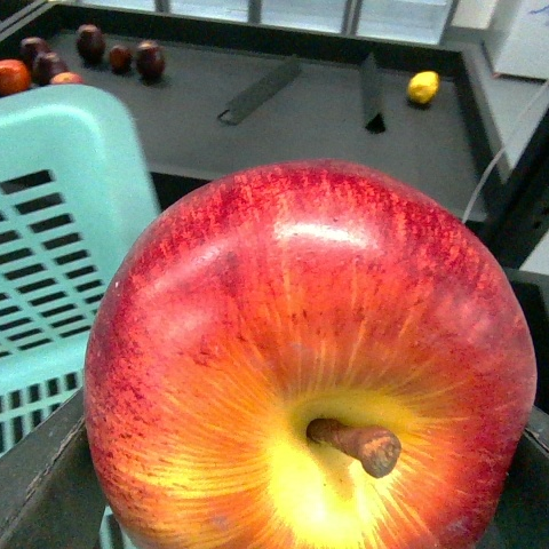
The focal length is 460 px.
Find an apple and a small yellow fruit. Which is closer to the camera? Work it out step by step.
Apple: at (313, 366), depth ≈ 6.4 cm
Small yellow fruit: at (422, 86), depth ≈ 108.7 cm
Compare the depths: 6.4 < 108.7
Closer to the camera: apple
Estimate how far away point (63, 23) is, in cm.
126.8
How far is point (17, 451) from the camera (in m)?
0.07
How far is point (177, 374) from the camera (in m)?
0.06
